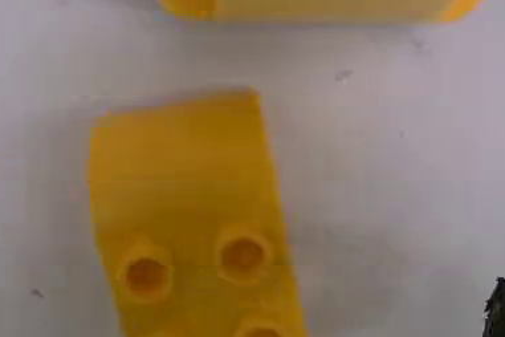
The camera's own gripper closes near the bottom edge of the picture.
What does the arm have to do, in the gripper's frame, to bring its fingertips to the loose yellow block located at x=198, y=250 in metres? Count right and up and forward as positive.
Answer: (-0.01, 0.02, 0.00)
